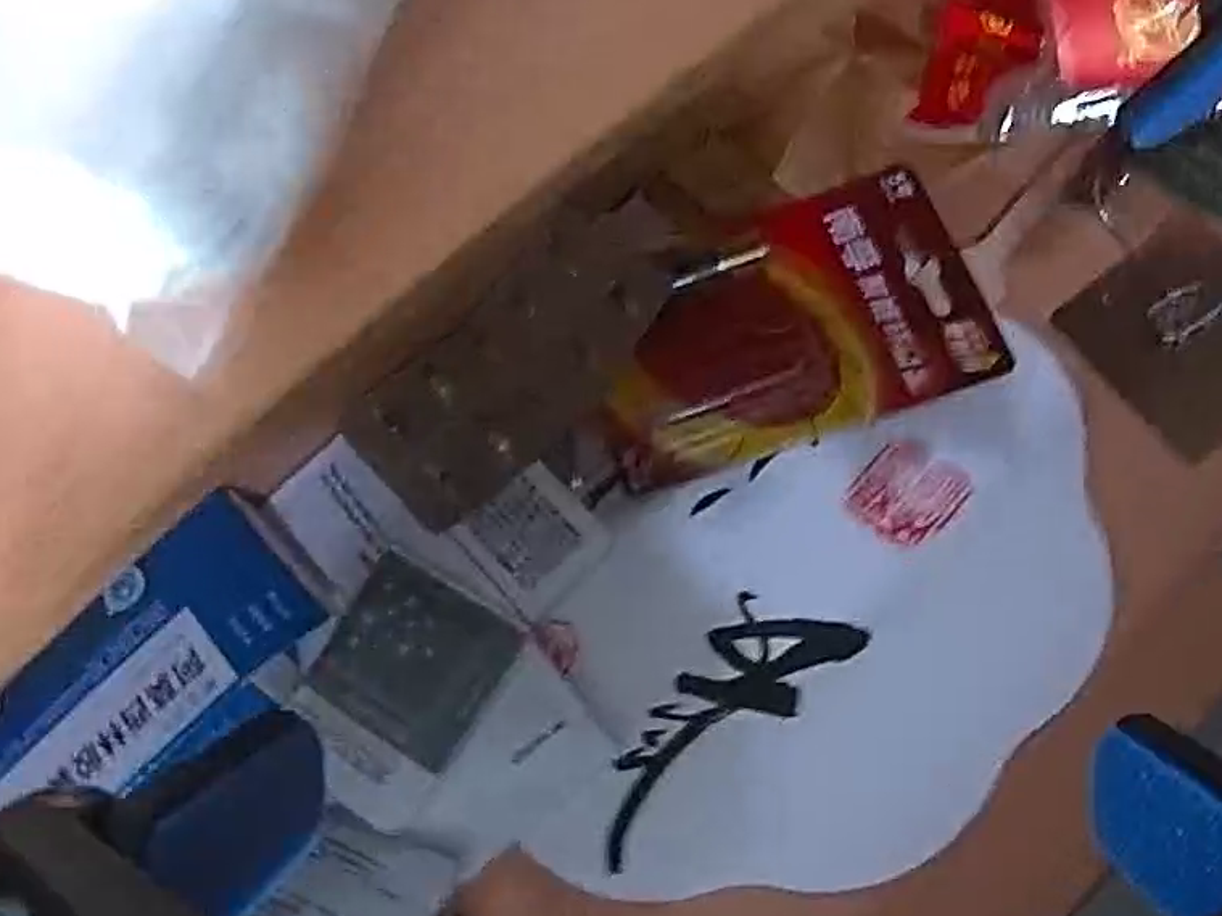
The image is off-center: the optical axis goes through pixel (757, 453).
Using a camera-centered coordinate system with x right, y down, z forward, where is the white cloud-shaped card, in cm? (3.3, 5.4, 30.0)
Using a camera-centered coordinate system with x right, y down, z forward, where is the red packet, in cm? (3.2, -2.7, 34.1)
